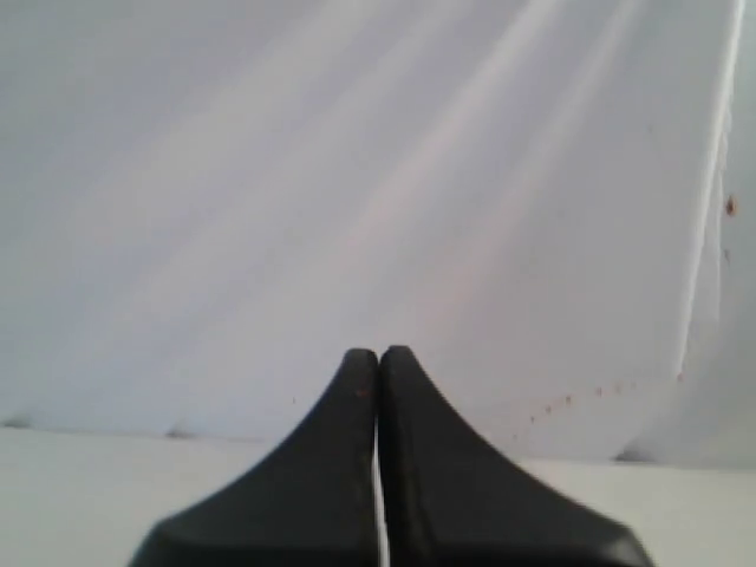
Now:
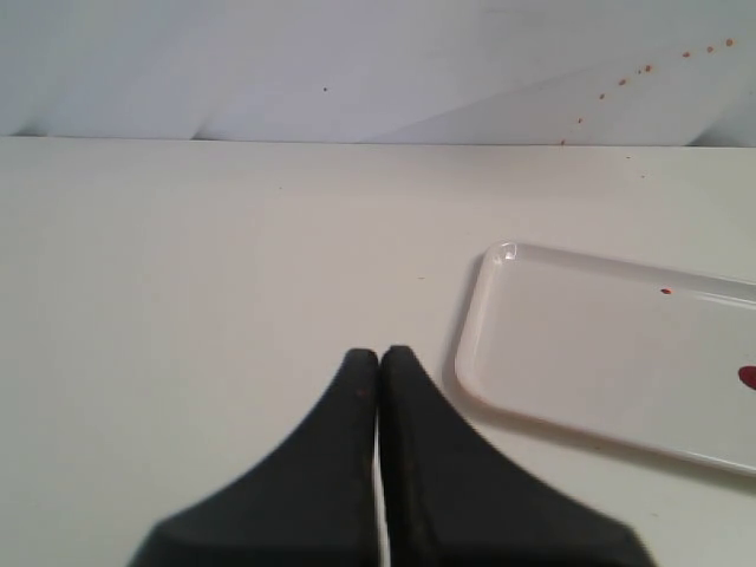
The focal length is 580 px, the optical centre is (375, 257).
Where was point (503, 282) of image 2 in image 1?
out of view
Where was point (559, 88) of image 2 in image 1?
[496, 409]
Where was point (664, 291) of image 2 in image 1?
out of view
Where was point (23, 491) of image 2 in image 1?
out of view
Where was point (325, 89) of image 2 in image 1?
[297, 399]
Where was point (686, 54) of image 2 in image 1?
[599, 391]
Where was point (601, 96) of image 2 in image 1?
[532, 418]
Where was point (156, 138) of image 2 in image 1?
[137, 433]
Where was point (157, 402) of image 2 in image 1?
out of view
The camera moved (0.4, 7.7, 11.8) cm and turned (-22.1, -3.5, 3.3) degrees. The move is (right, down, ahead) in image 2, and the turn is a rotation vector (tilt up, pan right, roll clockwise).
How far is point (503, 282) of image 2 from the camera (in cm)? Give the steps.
Match in image 1: out of view, so can't triangulate
Estimated depth ≈ 45.4 cm
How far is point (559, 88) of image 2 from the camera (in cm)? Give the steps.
Match in image 1: (496, 409)
Lens distortion: small
Without the rotation = (496, 409) rotated by (22.1, 3.5, -3.3) degrees = (533, 174)
Shift in y = 174 − 88 = 86 px
Pixels from centre = 174 − 257 = -83 px
Depth = (focal length × move down − pixels from centre × move ahead) / shift = (580 × 7.7 − (-83) × 11.8) / 86 = (4466 − (-979.4)) / 86 = 5445.4 / 86 = 63.3 cm
